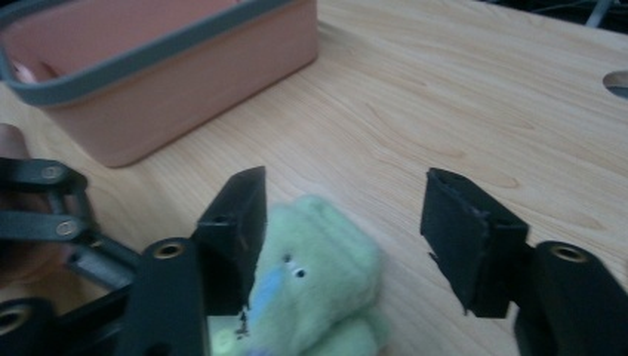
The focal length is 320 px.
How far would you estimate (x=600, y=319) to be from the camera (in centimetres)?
5.2

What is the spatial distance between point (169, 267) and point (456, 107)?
0.28 m

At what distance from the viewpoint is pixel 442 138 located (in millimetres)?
257

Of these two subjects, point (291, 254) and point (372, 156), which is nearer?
point (291, 254)

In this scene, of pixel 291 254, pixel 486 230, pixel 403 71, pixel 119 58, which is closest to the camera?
pixel 486 230

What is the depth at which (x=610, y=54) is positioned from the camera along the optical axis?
30.6 centimetres

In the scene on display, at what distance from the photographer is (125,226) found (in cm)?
23.3

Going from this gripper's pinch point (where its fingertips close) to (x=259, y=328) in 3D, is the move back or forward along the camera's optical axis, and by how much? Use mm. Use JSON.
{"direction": "forward", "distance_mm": 29}

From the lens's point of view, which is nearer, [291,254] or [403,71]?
[291,254]

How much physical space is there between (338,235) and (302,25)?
221mm

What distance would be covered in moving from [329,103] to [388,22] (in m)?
0.17

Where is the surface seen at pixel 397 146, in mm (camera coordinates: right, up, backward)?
(68, 26, -257)

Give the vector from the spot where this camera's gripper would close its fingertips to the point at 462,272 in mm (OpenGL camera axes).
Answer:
(29, -15, 31)

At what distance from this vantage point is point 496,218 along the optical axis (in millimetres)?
72

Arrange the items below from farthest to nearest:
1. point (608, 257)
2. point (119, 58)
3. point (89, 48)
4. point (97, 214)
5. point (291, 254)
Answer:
point (89, 48)
point (97, 214)
point (119, 58)
point (608, 257)
point (291, 254)

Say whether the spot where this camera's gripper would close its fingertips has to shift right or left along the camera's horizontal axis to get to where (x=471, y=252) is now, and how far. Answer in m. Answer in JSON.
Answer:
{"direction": "right", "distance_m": 0.029}

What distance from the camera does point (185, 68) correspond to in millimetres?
253

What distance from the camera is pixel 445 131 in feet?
0.86

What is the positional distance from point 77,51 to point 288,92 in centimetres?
24.0

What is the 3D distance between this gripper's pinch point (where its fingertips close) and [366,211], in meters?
0.11

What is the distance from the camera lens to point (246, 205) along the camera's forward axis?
8.0cm

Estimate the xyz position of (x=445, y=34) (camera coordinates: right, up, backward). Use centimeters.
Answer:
(15.0, 16.3, -36.1)

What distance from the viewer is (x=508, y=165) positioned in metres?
0.23

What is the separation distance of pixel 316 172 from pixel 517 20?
1.034 feet

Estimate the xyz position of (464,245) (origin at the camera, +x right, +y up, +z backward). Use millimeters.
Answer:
(38, -17, -81)

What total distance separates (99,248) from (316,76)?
10.49 inches

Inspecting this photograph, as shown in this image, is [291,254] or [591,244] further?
[591,244]
